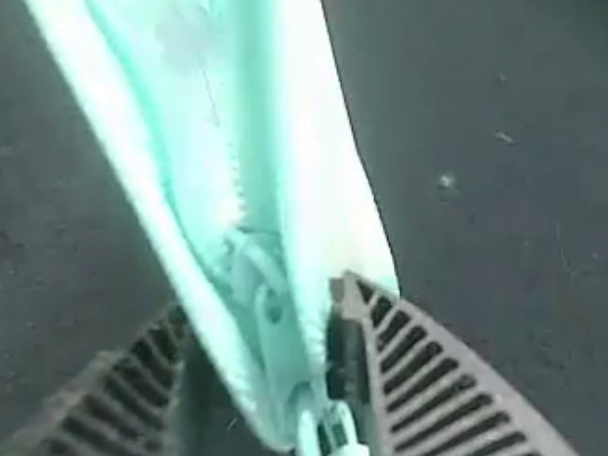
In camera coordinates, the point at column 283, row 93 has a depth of 121 mm.
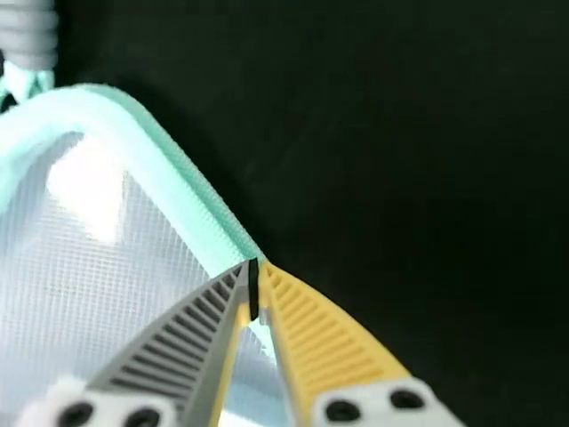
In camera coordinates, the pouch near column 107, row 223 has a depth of 131 mm.
